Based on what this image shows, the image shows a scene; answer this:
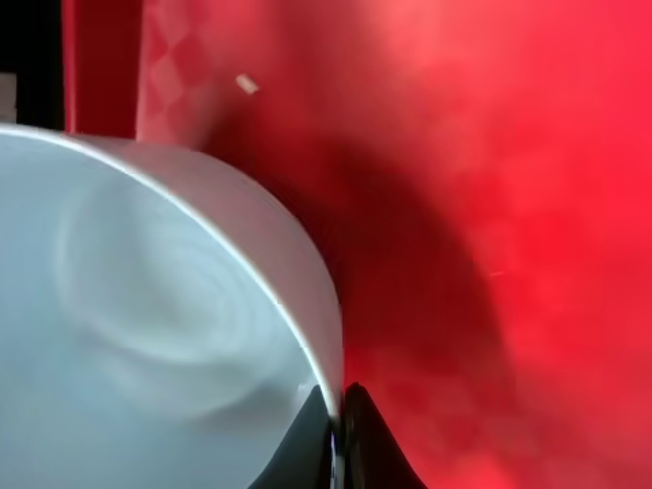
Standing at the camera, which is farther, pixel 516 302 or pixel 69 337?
pixel 69 337

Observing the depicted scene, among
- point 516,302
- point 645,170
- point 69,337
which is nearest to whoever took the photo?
point 645,170

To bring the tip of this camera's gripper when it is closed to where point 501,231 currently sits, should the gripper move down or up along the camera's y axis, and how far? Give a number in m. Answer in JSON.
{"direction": "up", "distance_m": 0.038}

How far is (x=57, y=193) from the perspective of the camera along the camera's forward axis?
12.2 centimetres

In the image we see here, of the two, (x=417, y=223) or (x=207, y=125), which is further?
(x=207, y=125)

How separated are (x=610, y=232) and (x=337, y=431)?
6.6cm

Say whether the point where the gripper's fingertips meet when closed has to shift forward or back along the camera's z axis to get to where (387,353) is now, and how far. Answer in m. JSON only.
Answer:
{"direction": "forward", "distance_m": 0.030}

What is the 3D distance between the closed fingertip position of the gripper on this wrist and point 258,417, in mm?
58

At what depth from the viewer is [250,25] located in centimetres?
11.3

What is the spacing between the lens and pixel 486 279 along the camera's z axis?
0.103 metres

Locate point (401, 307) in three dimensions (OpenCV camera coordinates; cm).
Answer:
(2.0, 1.7, 11.8)

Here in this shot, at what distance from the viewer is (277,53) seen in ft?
0.366

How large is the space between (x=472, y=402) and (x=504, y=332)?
0.024 meters

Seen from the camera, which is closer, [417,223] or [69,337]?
[417,223]

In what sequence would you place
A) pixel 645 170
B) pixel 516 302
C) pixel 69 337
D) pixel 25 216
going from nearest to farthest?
1. pixel 645 170
2. pixel 516 302
3. pixel 25 216
4. pixel 69 337

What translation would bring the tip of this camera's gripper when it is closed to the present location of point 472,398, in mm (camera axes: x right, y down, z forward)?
(36, 6, 21)

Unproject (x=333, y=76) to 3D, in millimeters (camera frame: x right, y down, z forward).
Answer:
(2, -40, 106)

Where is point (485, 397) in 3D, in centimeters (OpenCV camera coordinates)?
(4.2, 4.0, 11.3)

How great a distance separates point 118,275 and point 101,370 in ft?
0.111

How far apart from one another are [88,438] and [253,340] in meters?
0.060

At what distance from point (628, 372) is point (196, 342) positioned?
122 millimetres

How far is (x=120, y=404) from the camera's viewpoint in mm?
148

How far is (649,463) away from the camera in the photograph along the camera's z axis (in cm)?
9.7

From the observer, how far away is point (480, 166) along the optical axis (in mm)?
95

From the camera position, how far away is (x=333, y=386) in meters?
0.078

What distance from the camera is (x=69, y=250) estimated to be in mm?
138

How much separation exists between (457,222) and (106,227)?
0.103 meters
